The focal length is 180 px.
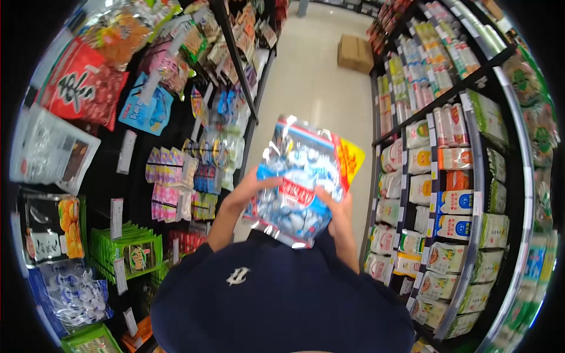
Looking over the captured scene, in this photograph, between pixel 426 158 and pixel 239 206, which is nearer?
pixel 239 206

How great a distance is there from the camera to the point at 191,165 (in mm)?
796

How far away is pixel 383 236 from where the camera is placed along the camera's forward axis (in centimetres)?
122.0

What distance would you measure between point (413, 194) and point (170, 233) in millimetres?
1595

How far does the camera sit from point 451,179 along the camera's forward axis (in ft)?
2.201

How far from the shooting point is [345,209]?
0.355 metres

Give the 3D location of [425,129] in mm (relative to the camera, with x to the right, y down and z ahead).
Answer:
(850, -363, 840)

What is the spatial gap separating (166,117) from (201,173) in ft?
1.732

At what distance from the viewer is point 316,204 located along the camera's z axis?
379mm

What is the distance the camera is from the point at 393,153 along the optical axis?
1221 mm

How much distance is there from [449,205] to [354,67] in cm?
157.6

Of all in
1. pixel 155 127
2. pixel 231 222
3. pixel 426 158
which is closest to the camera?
pixel 231 222

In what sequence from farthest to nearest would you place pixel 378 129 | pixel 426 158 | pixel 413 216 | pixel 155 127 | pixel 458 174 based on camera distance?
pixel 378 129 > pixel 413 216 > pixel 426 158 > pixel 458 174 > pixel 155 127

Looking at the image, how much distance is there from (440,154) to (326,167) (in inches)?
31.44

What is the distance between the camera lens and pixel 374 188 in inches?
57.02

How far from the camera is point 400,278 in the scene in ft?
3.124

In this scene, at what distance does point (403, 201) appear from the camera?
3.247ft

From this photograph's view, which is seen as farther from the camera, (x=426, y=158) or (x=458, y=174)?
(x=426, y=158)

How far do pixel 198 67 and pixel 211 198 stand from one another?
78.8 centimetres

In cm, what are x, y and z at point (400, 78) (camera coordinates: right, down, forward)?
(91.0, -88.7, 105.6)

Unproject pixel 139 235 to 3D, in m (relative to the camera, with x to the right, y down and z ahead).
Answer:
(-0.527, 0.168, 0.469)

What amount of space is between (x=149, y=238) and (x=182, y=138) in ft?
2.259

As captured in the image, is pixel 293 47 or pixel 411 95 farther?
pixel 293 47
